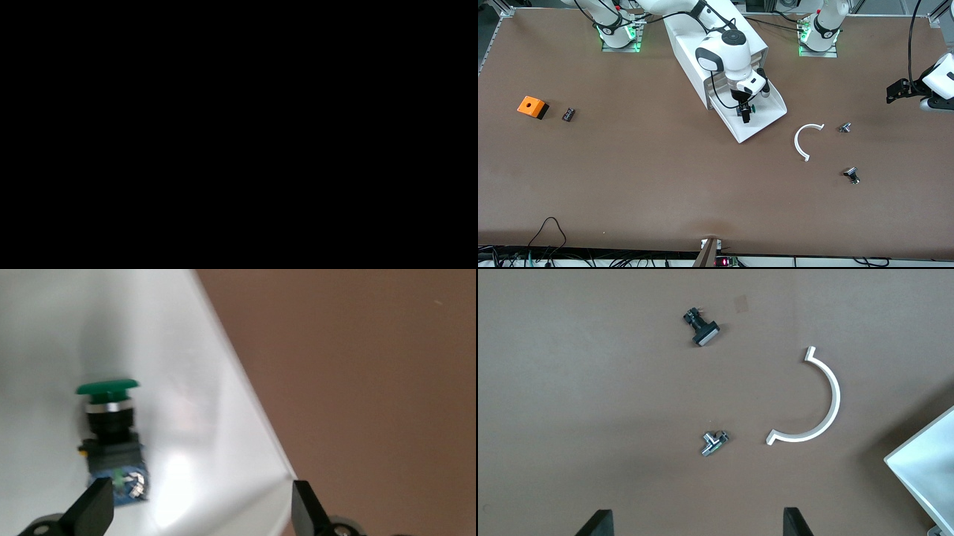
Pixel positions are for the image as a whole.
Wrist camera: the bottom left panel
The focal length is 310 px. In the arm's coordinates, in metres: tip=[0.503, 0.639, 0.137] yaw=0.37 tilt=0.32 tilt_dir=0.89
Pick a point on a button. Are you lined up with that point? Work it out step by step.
Button: pixel (109, 430)
Going straight down, the gripper lands at: (182, 456)
Gap right in the image: about -0.054 m
Gap up in the image: about 0.025 m
Image right, in the arm's axes = (cos(yaw), sin(yaw)) = (cos(0.37), sin(0.37)) = (0.932, 0.362)
Image up, in the arm's axes = (-sin(yaw), cos(yaw)) = (-0.362, 0.932)
Move = gap right * image right + gap up * image up = -0.054 * (0.932, 0.362) + 0.025 * (-0.362, 0.932) = (-0.059, 0.004) m
New position = tip + move = (0.503, 0.639) + (-0.059, 0.004) = (0.444, 0.643) m
Distance to move = sqrt((-0.059)^2 + 0.004^2) = 0.059 m
Lined up (within 0.02 m)? 0.059 >= 0.02, so no
